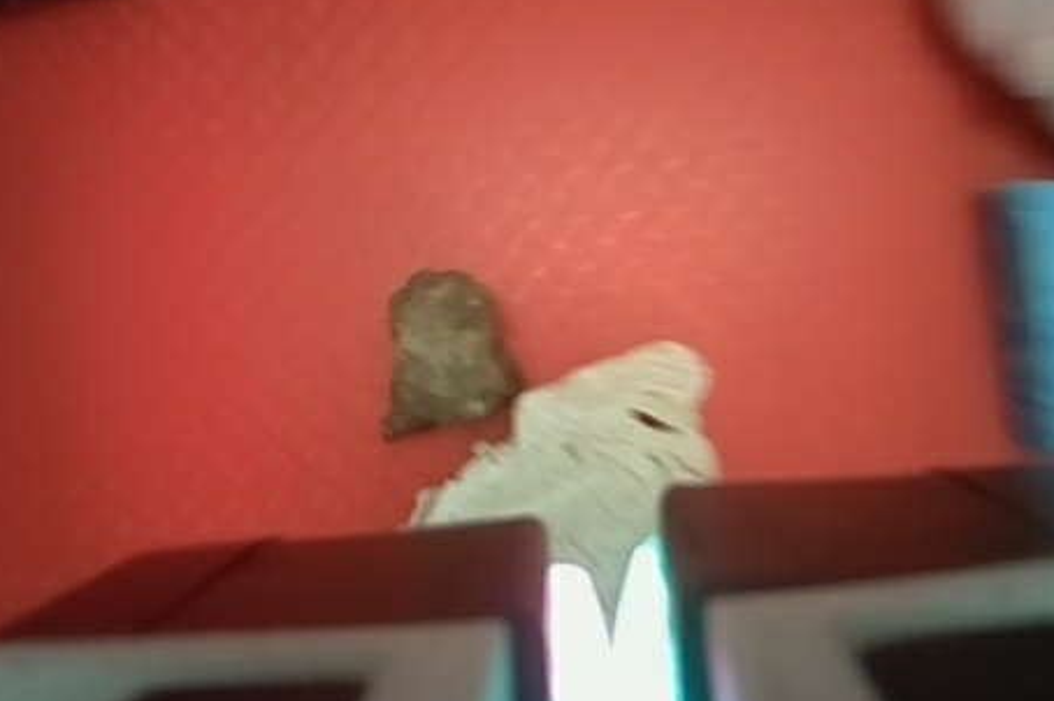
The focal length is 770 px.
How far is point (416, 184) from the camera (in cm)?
18.0
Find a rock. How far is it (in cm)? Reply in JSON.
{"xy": [458, 374], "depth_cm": 16.4}
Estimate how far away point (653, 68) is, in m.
0.181
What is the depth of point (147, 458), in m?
0.180
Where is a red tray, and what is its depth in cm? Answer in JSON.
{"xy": [567, 26], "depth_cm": 18.1}
